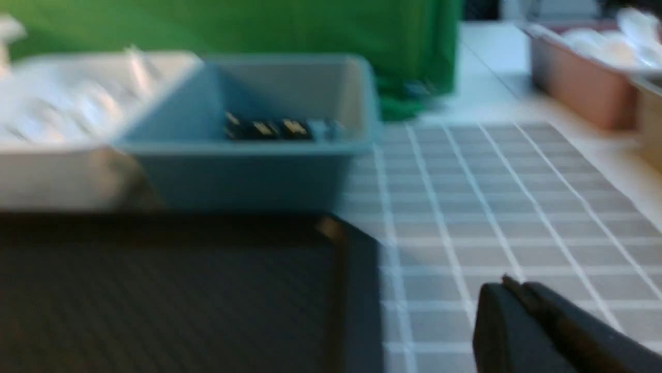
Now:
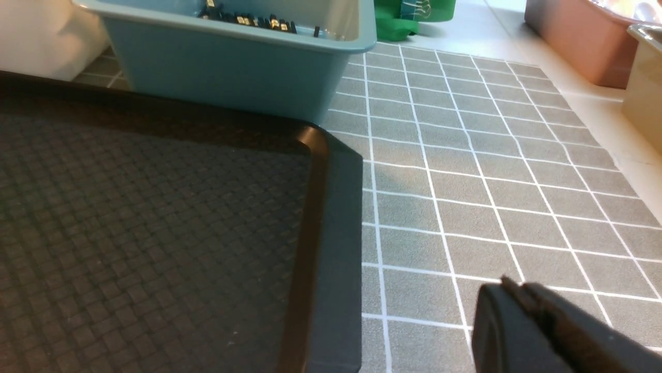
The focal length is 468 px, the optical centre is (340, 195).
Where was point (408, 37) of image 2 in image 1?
[415, 114]
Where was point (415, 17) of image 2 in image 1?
[420, 97]
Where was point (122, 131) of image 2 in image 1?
[158, 248]
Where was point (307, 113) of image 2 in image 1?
[324, 204]
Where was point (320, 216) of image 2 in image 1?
[341, 307]
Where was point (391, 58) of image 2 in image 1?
[400, 137]
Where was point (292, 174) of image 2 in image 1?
[316, 266]
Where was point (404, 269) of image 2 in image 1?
[432, 349]
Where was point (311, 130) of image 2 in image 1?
[329, 220]
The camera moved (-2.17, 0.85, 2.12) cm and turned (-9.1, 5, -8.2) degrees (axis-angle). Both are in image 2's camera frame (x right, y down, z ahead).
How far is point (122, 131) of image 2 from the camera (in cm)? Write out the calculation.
In image 1: (158, 248)
Lens distortion: small
Without the rotation = (158, 248) rotated by (9.1, -5, 8.2) degrees = (109, 144)
Shift in x = 109 - 122 = -13 px
Pixels from centre = 109 - 340 = -231 px
Depth = (focal length * move right - pixels from centre * move ahead) / shift = (468 * (-2.17) - (-231) * 2.12) / (-13) = (-1015.56 - (-489.72)) / (-13) = -525.84 / (-13) = 40.4 cm
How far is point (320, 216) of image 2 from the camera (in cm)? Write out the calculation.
In image 1: (341, 307)
Lens distortion: small
Without the rotation = (341, 307) rotated by (9.1, -5, 8.2) degrees = (290, 227)
Shift in x = 290 - 320 = -30 px
Pixels from centre = 290 - 340 = -50 px
Depth = (focal length * move right - pixels from centre * move ahead) / shift = (468 * (-2.17) - (-50) * 2.12) / (-30) = (-1015.56 - (-106)) / (-30) = -909.56 / (-30) = 30.3 cm
